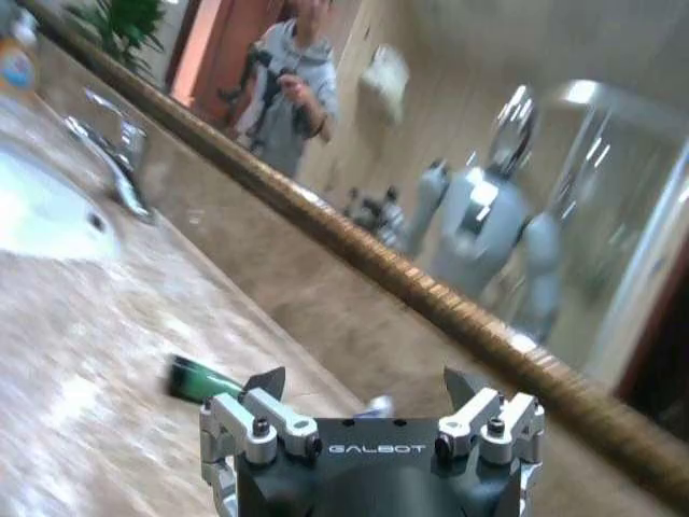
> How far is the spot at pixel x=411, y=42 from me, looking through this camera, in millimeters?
2638 millimeters
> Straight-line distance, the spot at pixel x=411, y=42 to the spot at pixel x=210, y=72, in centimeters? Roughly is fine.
146 centimeters
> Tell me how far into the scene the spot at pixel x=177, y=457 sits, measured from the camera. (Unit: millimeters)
283 millimeters
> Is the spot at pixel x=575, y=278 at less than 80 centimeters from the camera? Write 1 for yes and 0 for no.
0
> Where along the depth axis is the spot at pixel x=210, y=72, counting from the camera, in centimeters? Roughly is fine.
224 centimeters
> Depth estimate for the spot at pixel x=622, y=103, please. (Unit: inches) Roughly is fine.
71 inches
